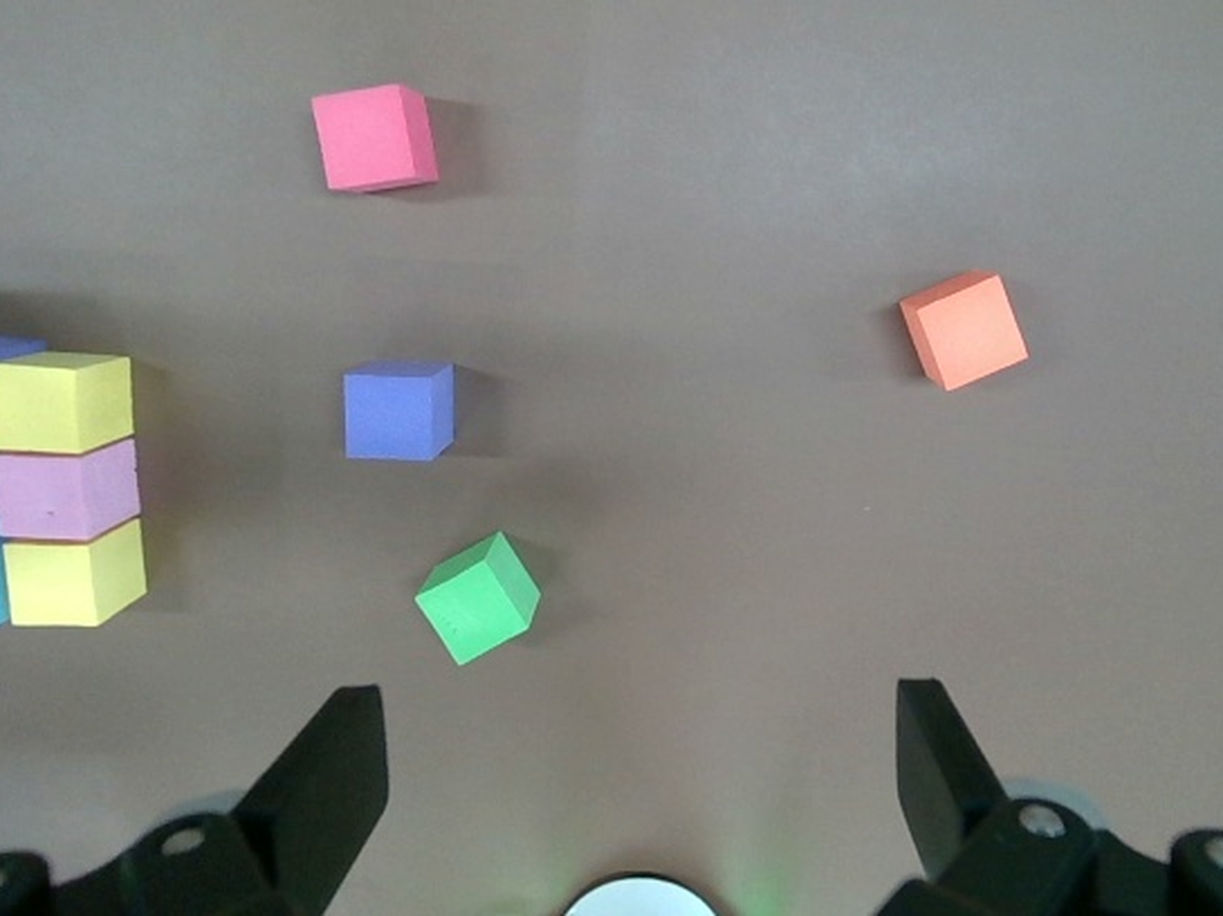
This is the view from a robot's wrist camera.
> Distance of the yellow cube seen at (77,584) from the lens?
0.614 m
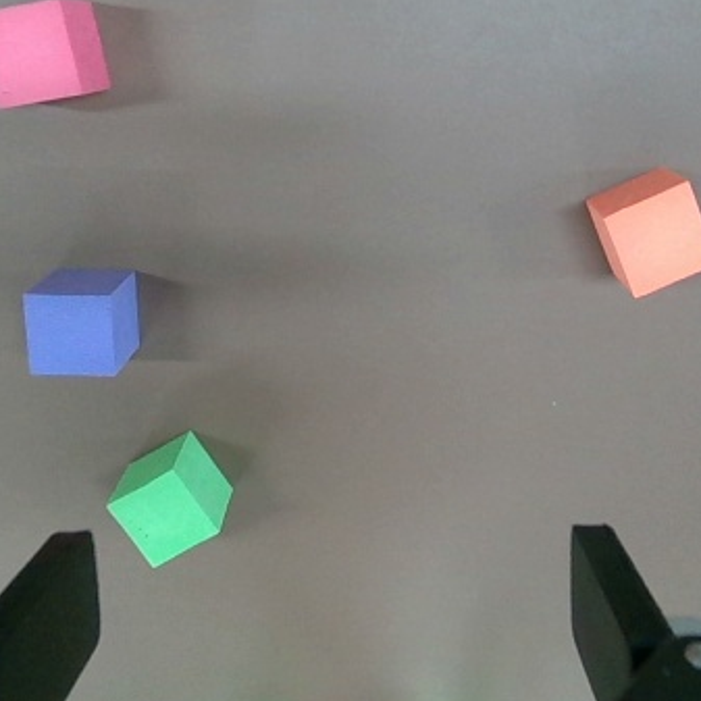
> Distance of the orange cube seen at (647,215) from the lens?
0.526 m
